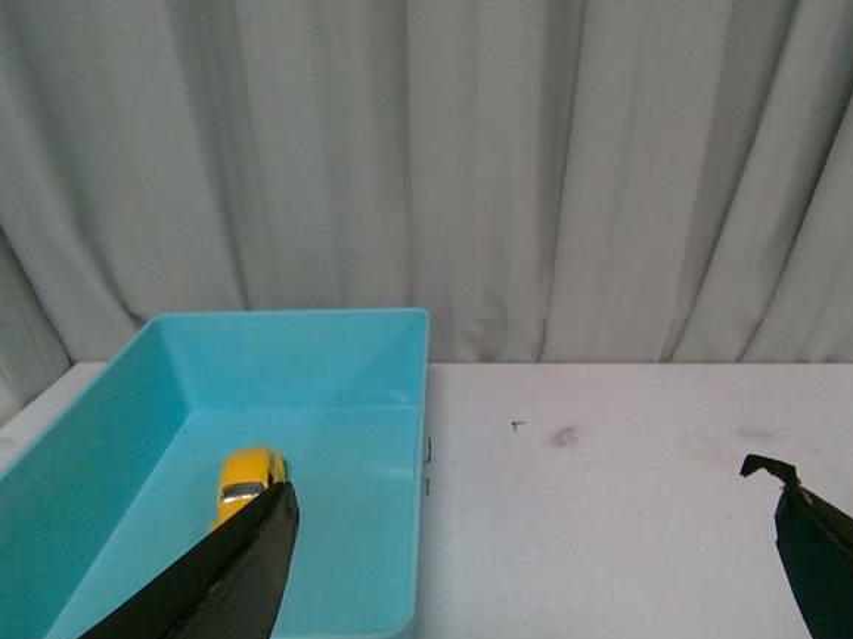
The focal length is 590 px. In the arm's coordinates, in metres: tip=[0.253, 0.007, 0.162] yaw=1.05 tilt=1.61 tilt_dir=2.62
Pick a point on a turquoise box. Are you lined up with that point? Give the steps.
Turquoise box: pixel (354, 430)
Where the gripper would land, going straight down: below the image
Gap right in the image ≈ -0.107 m
Gap up in the image ≈ 0.354 m
Image right, in the arm's axes = (cos(yaw), sin(yaw)) = (cos(1.05), sin(1.05)) = (0.498, 0.867)
Image up, in the arm's axes = (-sin(yaw), cos(yaw)) = (-0.867, 0.498)
Move = gap right × image right + gap up × image up = -0.107 × (0.498, 0.867) + 0.354 × (-0.867, 0.498) = (-0.360, 0.084) m
Target = tip + move = (0.253, 0.007) + (-0.360, 0.084) = (-0.107, 0.091) m
Length of the move = √((-0.360)² + 0.084²) = 0.370 m
Lined up (within 0.02 m)? 0.370 ≥ 0.02, so no
